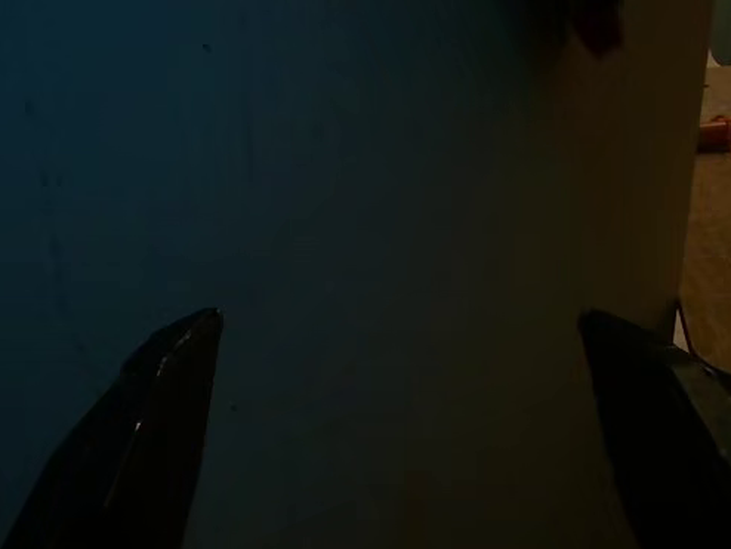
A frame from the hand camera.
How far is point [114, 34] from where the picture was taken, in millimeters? Around 136 mm.
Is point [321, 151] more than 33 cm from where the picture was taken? nope
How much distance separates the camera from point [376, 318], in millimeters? The depth is 221 mm.
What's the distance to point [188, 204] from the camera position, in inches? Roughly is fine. Roughly 6 in.
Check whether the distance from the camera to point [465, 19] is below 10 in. yep
